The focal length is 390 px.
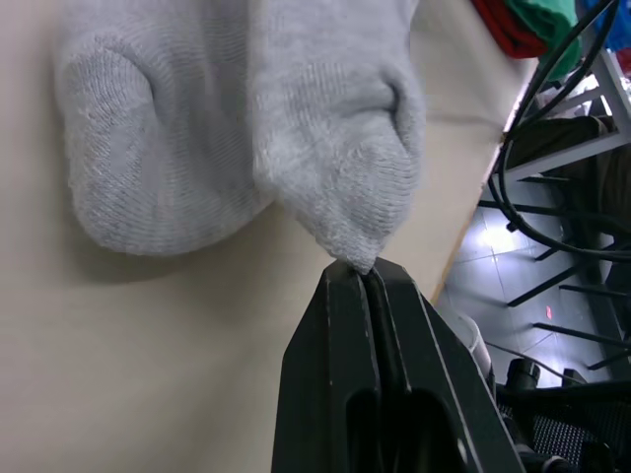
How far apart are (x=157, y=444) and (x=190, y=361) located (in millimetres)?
21

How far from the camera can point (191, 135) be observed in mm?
99

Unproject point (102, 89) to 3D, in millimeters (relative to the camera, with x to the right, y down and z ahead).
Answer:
(-48, -33, 87)

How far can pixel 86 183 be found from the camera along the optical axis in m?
0.085

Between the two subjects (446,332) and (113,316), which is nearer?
(446,332)

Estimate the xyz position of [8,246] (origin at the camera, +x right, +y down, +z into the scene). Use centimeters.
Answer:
(-6.7, 0.2, 8.4)

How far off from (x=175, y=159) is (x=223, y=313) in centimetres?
4.4

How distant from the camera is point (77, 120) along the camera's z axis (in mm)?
86

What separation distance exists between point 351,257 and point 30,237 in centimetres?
7.2

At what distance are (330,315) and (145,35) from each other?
0.083 m

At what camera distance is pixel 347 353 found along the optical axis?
0.061 metres

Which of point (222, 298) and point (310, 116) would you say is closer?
point (310, 116)

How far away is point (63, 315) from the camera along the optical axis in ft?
0.290

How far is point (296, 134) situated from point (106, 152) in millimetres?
44

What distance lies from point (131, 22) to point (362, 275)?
0.276ft

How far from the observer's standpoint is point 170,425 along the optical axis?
0.096m

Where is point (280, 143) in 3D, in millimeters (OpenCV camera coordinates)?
(-7, -18, 77)

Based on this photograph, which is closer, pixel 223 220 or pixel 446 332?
pixel 446 332

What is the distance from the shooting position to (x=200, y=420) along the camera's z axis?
0.330ft

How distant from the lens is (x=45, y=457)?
3.21 inches

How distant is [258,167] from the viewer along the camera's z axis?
76mm
